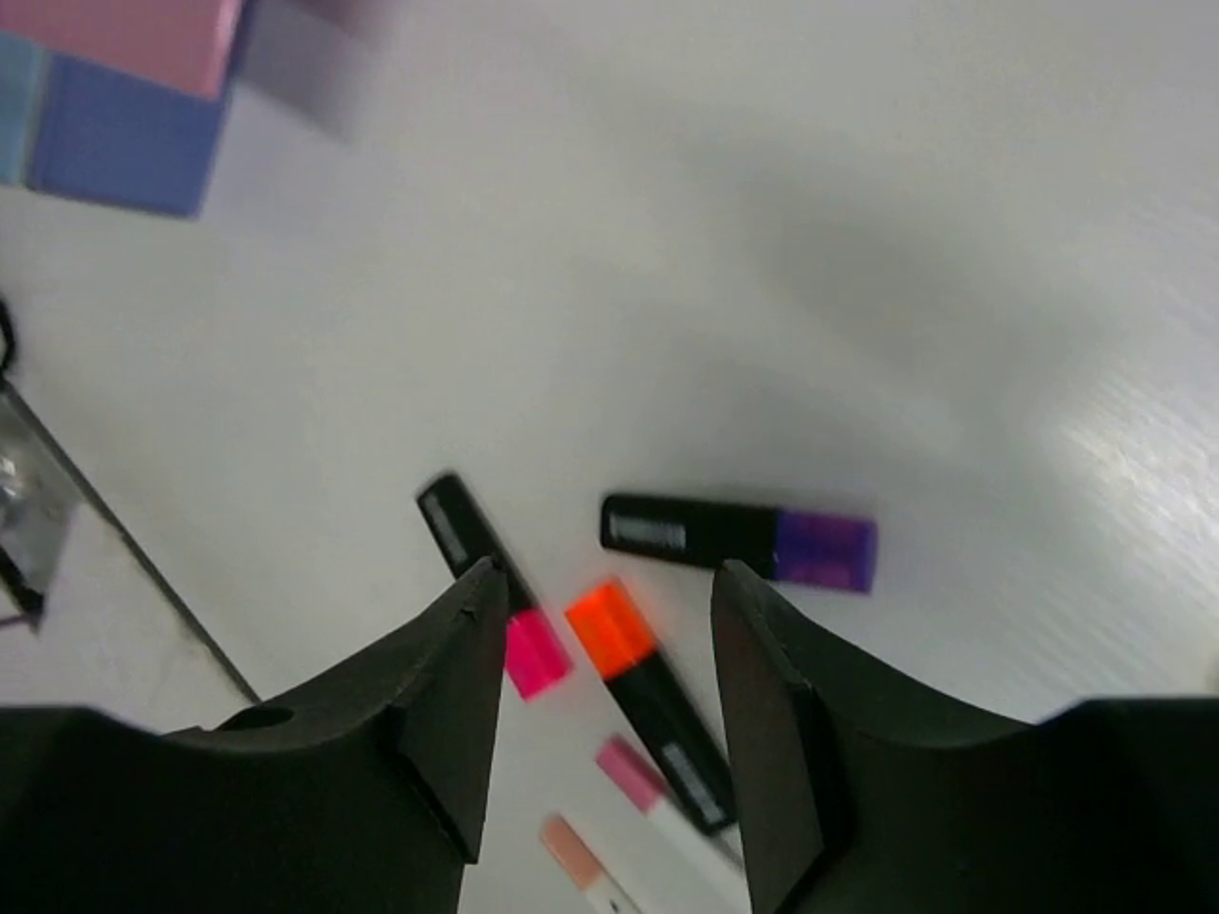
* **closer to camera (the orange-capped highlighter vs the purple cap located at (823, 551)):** The purple cap.
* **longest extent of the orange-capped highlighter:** 10 cm.
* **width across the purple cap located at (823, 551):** 3 cm.
